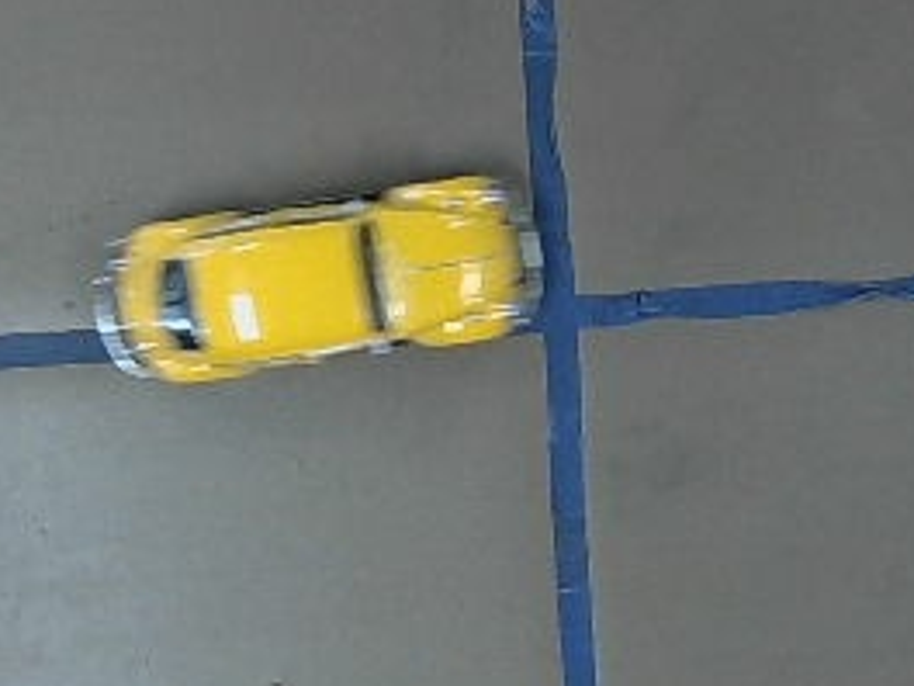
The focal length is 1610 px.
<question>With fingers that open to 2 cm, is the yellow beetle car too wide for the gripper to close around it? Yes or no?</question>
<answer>Yes</answer>
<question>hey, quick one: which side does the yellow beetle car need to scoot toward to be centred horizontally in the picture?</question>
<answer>right</answer>
